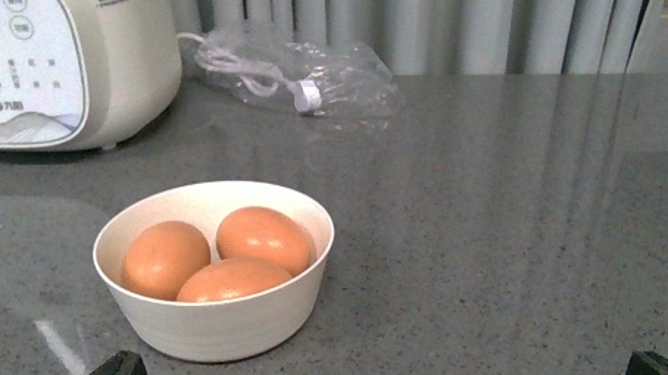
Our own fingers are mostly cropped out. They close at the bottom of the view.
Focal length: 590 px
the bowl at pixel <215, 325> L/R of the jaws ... Left
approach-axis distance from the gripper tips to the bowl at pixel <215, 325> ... 12.1 centimeters
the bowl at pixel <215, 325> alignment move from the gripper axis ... Left 5.6 centimeters and down 8.8 centimeters
